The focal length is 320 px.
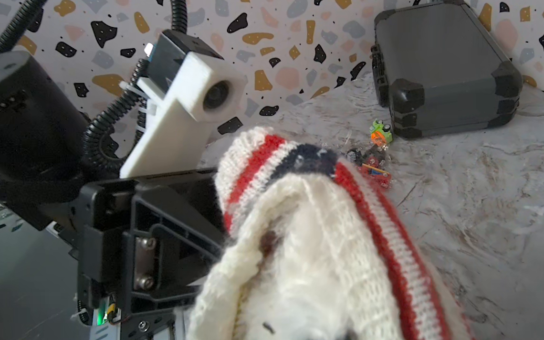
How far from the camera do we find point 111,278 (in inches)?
7.67

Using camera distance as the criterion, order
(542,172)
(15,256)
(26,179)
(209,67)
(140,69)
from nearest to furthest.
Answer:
(209,67)
(140,69)
(26,179)
(542,172)
(15,256)

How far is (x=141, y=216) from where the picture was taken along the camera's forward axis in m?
0.183

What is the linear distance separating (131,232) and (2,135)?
9.4cm

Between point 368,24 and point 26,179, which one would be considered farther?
point 368,24

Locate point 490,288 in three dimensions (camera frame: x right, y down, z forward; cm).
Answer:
(27.2, 13.8, 36.1)

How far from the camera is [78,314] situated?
0.535 metres

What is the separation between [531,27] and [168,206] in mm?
715

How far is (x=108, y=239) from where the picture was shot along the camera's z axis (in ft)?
0.622

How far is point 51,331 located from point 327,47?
69.7 centimetres

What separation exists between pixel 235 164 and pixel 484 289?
15.59 inches

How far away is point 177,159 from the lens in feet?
0.728

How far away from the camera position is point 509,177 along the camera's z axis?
0.447 m

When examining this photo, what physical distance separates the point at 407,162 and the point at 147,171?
445mm

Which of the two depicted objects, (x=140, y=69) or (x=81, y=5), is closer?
(x=140, y=69)

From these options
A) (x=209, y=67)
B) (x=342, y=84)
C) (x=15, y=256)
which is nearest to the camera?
(x=209, y=67)

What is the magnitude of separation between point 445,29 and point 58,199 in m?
0.669

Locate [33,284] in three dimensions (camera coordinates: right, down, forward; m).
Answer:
(-0.377, 0.174, 0.607)

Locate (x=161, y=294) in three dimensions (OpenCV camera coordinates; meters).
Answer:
(-0.057, 0.062, 0.187)

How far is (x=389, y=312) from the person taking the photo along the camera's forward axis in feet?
0.240

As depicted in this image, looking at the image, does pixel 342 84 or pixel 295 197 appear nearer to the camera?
pixel 295 197

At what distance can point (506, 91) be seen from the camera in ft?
1.515

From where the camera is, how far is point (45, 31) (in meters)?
0.621
